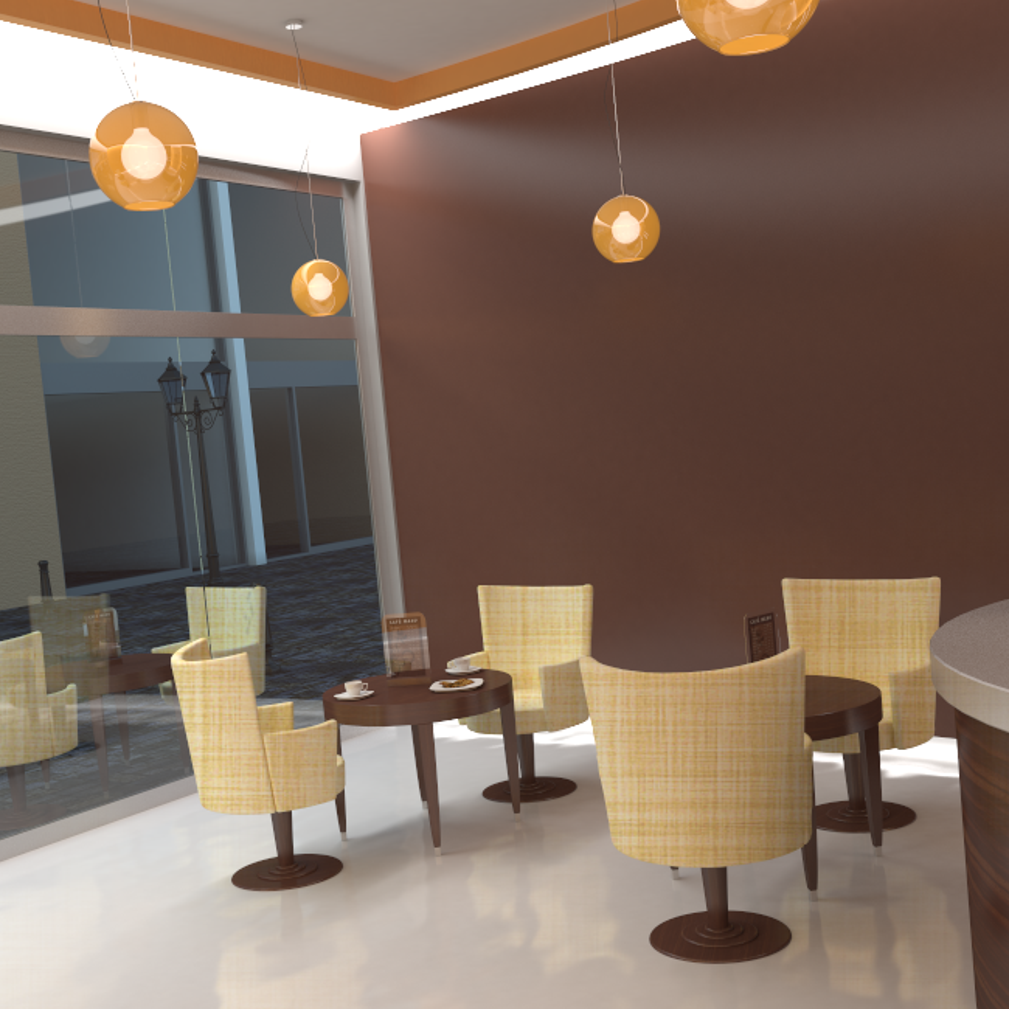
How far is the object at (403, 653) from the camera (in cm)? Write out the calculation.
Edges: (402, 613), (410, 685)
Actual size ≈ 33.0 cm
Size in pixels = √((410 − 402)² + (685 − 613)²) = 72 px
Focal length ≈ 1380 px
Distance = focal length × actual size / size in pixels = 1380 × 33.0 / 72 = 632.5 cm
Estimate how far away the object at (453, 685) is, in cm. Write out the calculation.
Edges: (430, 686), (483, 683)
Actual size ≈ 23.7 cm
Size in pixels = √((483 − 430)² + (686 − 683)²) = 53 px
Distance = focal length × actual size / size in pixels = 1380 × 23.7 / 53 = 617.1 cm
